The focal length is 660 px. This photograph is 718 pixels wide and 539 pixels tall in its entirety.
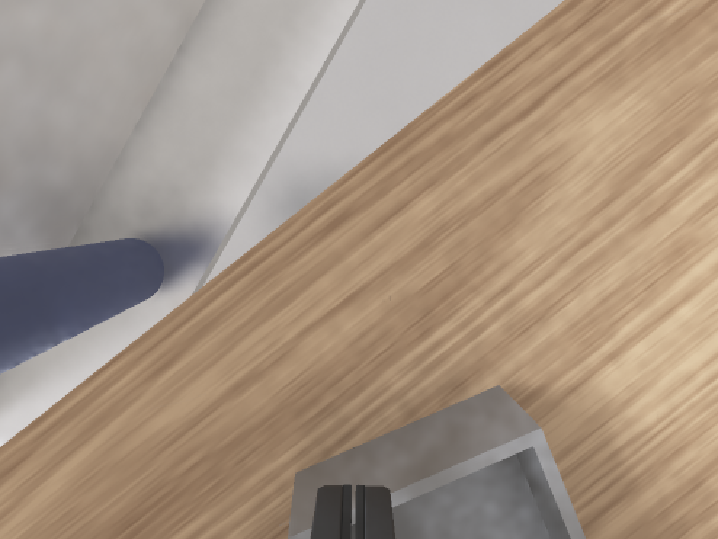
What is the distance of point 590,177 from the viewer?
216mm

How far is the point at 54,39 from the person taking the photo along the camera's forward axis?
0.57 metres

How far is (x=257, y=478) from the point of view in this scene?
8.65 inches

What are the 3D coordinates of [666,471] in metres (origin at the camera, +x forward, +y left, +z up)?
(0.227, -0.107, -0.070)

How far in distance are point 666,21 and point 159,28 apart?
0.69 m

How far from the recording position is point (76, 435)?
0.21 meters

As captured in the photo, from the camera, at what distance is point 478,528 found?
222mm

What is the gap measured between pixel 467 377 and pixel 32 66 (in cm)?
51.3

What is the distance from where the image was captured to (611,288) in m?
0.22

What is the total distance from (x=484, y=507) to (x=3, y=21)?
48.9 centimetres

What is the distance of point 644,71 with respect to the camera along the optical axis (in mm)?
214

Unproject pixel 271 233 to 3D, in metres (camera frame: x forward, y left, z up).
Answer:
(0.212, 0.028, 0.012)

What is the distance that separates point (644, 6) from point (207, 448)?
0.20 meters

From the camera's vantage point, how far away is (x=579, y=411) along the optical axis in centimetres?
22.3
